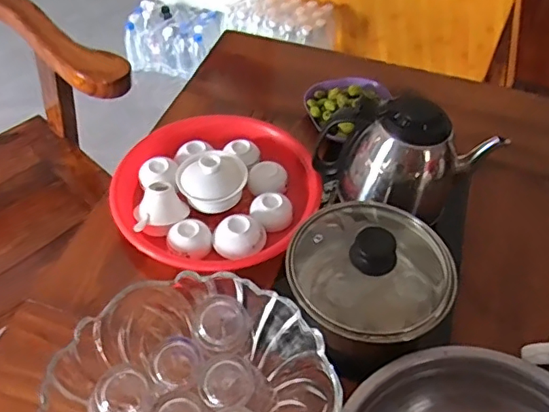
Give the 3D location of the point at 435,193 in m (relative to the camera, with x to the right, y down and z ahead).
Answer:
(0.196, -0.015, 0.664)

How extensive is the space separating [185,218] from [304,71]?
1.183ft

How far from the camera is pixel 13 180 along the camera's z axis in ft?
3.776

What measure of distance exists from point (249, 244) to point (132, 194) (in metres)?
0.170

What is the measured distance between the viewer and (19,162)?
1.171 meters

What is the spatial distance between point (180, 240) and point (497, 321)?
35.9 cm

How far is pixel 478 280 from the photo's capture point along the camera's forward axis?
608 mm

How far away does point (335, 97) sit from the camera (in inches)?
30.57

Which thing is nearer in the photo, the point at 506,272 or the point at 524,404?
the point at 524,404

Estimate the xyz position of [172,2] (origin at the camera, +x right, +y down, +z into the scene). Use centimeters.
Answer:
(-37.6, -74.8, 200.8)

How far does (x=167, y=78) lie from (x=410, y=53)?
2.831ft

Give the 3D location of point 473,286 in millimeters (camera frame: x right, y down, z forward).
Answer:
(221, 89, 605)

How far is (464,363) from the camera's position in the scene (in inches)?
19.71

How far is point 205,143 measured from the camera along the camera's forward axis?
730mm

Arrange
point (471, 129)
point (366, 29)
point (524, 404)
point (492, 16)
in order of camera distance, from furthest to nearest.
point (366, 29) > point (492, 16) > point (471, 129) > point (524, 404)

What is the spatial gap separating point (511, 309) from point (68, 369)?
1.482ft

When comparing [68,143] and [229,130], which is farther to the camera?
[68,143]

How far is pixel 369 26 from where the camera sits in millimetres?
1712

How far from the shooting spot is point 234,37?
92.6cm

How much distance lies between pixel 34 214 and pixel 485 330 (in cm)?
90.3

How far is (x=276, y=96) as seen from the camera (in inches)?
32.67

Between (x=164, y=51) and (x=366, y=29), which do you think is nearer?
(x=366, y=29)

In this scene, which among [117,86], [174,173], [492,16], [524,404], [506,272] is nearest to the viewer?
[524,404]
